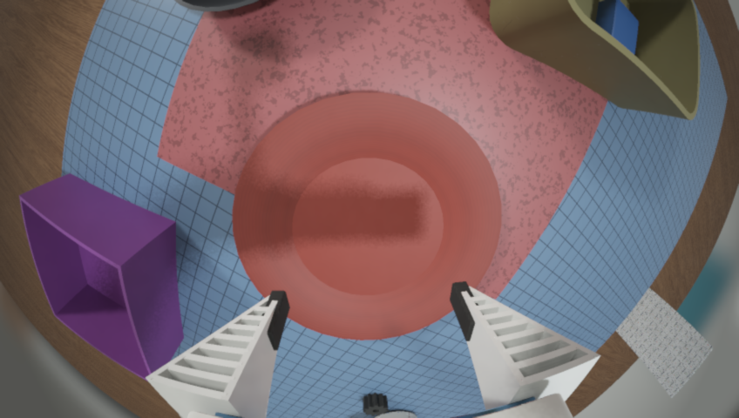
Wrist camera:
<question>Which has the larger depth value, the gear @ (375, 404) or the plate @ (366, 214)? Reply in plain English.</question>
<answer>It would be the gear.</answer>
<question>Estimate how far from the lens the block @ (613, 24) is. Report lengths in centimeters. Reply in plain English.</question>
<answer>Approximately 11.8 cm.</answer>
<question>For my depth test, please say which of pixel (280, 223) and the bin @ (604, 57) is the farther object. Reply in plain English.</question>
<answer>pixel (280, 223)</answer>
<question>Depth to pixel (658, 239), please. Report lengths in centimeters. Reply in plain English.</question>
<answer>Maybe 23.0 cm.</answer>
